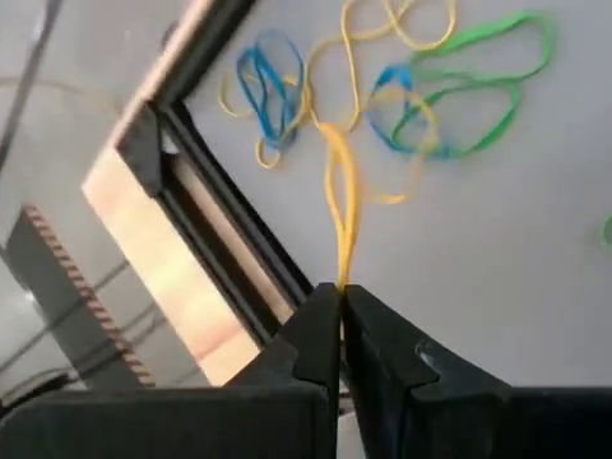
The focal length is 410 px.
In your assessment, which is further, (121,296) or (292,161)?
(121,296)

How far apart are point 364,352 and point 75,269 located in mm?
2078

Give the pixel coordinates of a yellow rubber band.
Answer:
(339, 203)

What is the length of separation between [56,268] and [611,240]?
82.92 inches

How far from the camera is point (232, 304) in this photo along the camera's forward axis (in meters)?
0.351

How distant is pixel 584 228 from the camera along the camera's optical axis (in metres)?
0.230

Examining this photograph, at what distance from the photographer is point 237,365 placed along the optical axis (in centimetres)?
37.9

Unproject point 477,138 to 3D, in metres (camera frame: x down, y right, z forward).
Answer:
(-0.054, 0.102, 0.246)

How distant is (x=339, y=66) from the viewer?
27.5cm

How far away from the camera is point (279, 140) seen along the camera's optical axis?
308mm

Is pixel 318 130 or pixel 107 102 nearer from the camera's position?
pixel 318 130

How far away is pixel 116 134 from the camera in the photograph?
37.6cm

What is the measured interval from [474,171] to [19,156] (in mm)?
2340

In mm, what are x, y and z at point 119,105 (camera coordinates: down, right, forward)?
(-475, -714, 1566)

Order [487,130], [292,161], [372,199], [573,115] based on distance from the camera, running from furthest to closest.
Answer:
[292,161], [372,199], [487,130], [573,115]

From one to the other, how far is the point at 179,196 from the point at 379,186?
0.576 ft

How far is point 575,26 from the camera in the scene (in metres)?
0.211

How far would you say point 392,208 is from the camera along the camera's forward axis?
0.282 metres
